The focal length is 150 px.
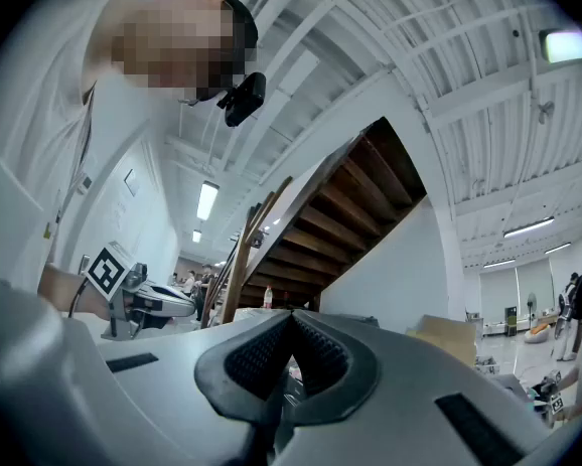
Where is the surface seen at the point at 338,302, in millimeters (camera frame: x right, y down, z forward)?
(675, 990, 1994)

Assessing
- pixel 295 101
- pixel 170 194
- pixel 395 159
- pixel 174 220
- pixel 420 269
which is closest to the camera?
pixel 295 101

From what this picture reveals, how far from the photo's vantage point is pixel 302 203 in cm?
122.4

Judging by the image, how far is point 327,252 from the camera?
1718 millimetres

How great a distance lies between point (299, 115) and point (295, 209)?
79.9cm

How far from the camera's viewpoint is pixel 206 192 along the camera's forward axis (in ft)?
5.66

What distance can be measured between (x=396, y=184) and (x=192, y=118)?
1944mm

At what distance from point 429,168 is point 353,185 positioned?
724 millimetres

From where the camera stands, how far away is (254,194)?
6.334 ft

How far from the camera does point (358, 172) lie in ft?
3.92

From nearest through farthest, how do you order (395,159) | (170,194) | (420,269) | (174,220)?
(395,159) < (420,269) < (170,194) < (174,220)

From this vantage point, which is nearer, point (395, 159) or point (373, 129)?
point (373, 129)

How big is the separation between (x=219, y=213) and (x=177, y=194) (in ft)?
2.75

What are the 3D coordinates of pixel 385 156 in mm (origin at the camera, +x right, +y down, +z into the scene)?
(855, -708, 1175)

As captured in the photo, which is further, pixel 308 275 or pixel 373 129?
pixel 308 275

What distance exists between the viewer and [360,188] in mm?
1266

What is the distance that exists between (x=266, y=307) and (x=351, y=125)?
4.988 feet

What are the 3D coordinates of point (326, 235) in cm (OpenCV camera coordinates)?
(38.5, 2.2, 161.7)

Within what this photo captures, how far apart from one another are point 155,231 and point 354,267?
2901mm

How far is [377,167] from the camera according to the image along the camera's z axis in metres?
1.18

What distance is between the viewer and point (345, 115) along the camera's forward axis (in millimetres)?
811

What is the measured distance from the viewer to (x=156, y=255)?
2.15 meters

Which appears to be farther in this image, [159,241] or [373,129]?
[159,241]
